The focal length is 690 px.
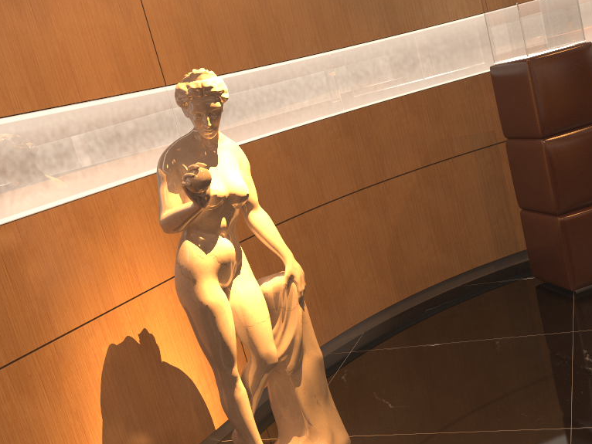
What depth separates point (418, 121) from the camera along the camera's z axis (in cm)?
473

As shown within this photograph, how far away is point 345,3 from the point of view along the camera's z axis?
443cm

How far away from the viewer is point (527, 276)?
484 centimetres

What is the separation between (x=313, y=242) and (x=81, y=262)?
1.66 meters

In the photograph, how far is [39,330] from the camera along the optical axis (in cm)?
278

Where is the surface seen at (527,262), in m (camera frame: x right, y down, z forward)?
(1.74, 0.30, 5.14)

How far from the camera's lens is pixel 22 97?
283 cm

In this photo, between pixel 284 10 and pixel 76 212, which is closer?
pixel 76 212

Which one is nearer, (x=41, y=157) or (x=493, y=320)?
(x=41, y=157)

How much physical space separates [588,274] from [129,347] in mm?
2820

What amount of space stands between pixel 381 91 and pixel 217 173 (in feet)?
7.01

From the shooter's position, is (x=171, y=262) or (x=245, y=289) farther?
(x=171, y=262)

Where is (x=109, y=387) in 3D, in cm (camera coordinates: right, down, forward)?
(-82, 73, 302)

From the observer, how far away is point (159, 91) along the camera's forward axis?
11.4 feet

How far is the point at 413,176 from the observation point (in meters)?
4.74

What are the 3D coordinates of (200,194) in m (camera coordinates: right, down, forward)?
(-0.35, -0.10, 2.49)

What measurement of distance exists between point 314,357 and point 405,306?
188 centimetres

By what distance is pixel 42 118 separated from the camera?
291 cm

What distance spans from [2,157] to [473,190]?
129 inches

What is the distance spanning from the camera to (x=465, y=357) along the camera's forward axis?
3.82 m

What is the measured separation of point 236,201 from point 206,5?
1510 millimetres

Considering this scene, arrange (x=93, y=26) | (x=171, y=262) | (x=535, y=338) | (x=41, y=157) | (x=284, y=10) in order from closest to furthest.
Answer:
(x=41, y=157) < (x=93, y=26) < (x=171, y=262) < (x=535, y=338) < (x=284, y=10)

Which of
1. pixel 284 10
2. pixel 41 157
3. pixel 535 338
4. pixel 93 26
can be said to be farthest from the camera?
pixel 284 10
